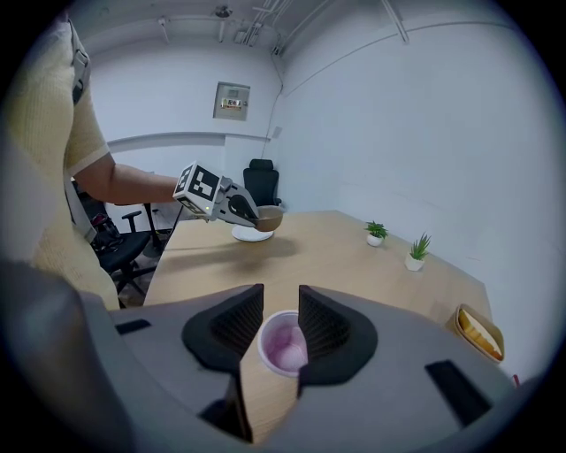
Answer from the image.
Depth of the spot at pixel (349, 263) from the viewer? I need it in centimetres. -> Maybe 37.4 centimetres.
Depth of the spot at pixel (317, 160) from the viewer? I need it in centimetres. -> Maybe 115.4 centimetres.
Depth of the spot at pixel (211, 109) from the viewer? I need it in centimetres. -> Maybe 132.2 centimetres.
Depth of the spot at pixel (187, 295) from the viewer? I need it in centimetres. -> Maybe 21.5 centimetres.
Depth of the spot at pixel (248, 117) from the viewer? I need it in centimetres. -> Maybe 156.1 centimetres.
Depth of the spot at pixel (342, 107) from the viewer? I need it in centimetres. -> Maybe 80.3 centimetres.
